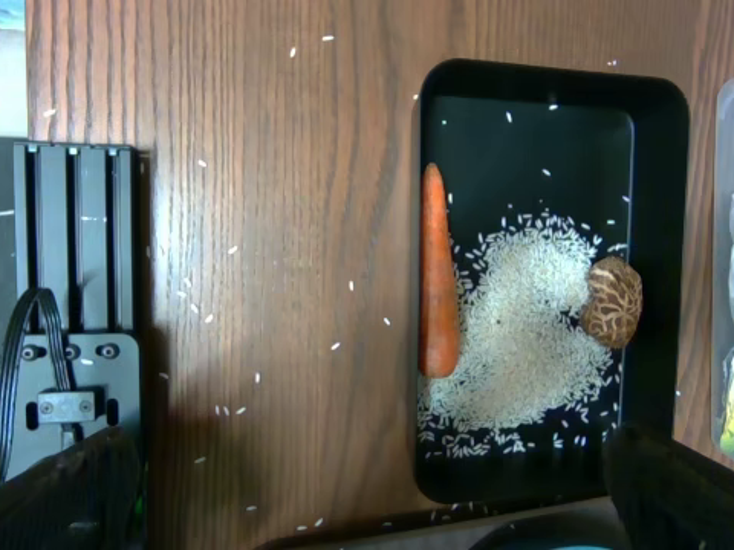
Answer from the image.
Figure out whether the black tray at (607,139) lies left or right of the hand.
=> right
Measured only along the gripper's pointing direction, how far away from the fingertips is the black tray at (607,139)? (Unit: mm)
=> around 290mm
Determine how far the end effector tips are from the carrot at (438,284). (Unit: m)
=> around 0.221m
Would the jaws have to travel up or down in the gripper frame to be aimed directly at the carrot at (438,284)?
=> down
